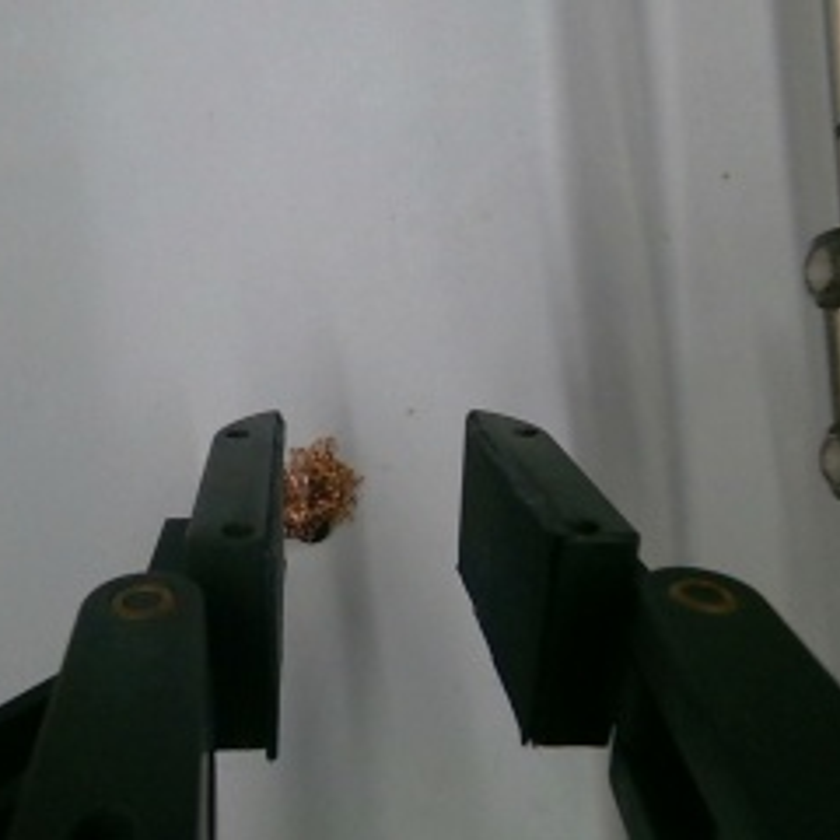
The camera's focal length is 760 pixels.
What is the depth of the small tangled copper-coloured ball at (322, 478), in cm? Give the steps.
Real size ≈ 1.9 cm
Opposite edges: (322, 439), (322, 540)
Size in the image = 540 − 439 = 101 px
Distance = focal length × real size ÷ size in the image = 760 × 1.9 ÷ 101 = 14.3 cm
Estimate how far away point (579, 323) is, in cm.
14.4
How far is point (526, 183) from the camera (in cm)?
14.5
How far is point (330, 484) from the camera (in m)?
0.144
